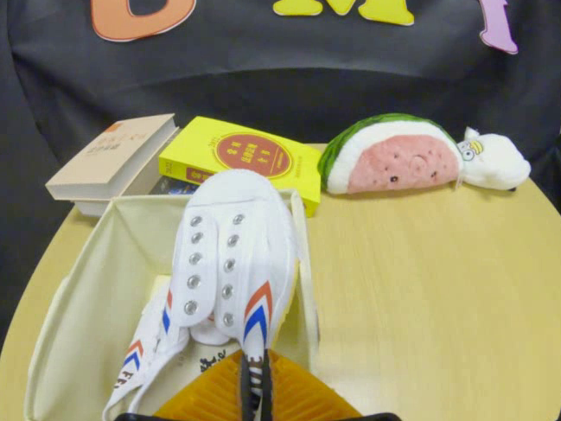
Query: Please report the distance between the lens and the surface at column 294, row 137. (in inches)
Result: Maybe 27.5in.
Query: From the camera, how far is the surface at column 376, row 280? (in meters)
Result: It's roughly 0.350m from the lens.
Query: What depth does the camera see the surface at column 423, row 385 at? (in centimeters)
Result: That's 22.0cm.
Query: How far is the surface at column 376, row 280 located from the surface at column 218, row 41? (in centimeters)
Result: About 63.8cm.
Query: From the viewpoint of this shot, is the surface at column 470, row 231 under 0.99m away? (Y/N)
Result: Y.
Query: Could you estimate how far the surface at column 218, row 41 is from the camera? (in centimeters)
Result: Approximately 51.3cm.
